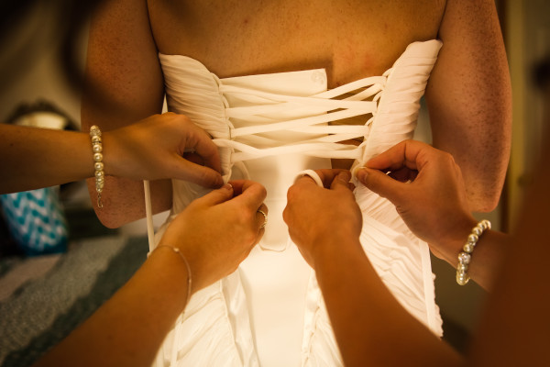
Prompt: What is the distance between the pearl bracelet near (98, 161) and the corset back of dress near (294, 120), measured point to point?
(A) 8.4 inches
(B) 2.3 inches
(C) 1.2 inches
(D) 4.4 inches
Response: A

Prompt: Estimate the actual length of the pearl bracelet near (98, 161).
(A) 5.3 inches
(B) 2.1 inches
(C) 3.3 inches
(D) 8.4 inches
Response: C

